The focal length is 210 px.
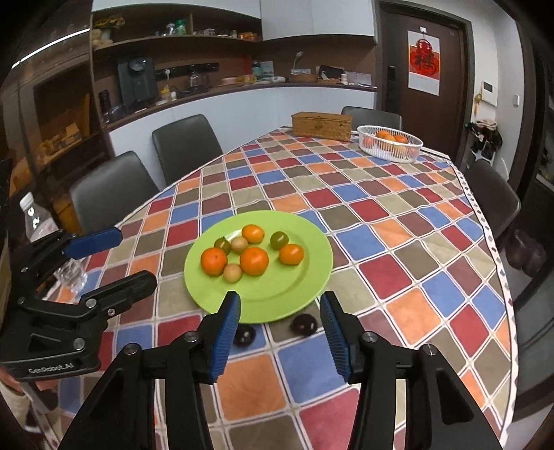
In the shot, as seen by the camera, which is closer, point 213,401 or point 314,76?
point 213,401

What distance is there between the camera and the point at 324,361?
0.658 ft

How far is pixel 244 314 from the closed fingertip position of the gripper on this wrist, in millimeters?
124

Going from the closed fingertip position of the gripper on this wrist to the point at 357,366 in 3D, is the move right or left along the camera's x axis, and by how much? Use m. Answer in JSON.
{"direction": "right", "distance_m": 0.028}

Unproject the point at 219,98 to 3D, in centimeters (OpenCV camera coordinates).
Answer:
(-39.5, -90.2, 112.2)

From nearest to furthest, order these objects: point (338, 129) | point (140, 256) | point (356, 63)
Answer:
point (140, 256) < point (338, 129) < point (356, 63)

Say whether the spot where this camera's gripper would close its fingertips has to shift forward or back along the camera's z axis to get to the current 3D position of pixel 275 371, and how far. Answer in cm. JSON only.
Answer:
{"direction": "forward", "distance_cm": 6.6}

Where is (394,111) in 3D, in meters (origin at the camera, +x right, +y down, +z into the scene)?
(1.140, -1.266, 1.633)

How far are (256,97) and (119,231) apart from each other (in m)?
1.689

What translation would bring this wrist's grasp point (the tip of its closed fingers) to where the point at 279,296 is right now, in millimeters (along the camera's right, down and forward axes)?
(-2, 36, 130)

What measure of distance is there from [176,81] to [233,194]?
1.416 m

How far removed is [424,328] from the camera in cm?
21.0

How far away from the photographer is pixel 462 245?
0.309 metres

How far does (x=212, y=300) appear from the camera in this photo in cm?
25.1

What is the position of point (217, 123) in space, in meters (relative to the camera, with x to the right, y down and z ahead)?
(-0.402, -0.740, 1.195)

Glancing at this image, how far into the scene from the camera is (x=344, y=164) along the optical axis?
58.5 centimetres

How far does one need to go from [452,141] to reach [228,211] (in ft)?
7.582

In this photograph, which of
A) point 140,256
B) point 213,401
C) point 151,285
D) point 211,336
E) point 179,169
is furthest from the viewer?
point 179,169

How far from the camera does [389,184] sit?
0.490 meters

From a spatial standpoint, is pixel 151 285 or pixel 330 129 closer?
pixel 151 285

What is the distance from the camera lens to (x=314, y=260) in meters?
0.295

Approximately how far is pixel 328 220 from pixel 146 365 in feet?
1.193

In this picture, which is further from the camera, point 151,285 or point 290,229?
point 290,229

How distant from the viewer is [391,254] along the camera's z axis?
310 millimetres

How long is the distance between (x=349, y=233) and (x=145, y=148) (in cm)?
101.6

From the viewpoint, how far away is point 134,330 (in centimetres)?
22.8

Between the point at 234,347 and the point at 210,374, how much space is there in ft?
0.576
